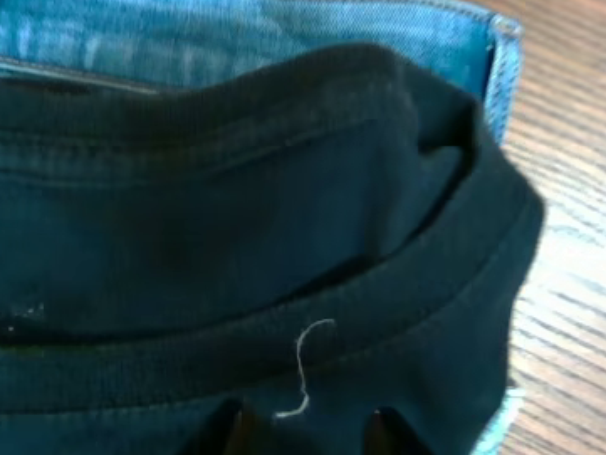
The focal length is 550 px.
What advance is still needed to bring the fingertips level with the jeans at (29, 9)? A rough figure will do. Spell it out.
ninety-six millimetres
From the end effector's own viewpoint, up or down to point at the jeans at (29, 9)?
up
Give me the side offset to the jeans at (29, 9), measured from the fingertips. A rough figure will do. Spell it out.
left eighty millimetres
